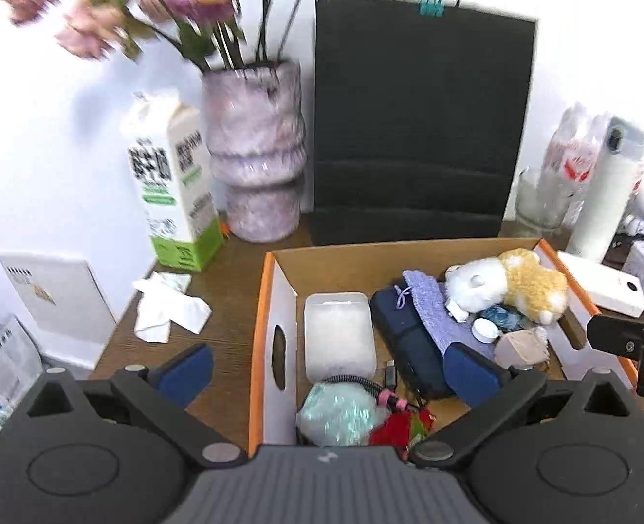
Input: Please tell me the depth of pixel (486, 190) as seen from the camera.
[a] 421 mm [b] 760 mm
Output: a
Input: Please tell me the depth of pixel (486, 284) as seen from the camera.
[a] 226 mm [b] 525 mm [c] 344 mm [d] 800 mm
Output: c
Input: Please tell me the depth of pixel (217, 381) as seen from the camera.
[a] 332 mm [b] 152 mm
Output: a
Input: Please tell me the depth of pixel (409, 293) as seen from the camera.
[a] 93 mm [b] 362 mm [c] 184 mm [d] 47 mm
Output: b
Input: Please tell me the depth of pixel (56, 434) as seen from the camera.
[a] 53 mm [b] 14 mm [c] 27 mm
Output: a
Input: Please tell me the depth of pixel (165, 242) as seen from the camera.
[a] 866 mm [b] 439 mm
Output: b
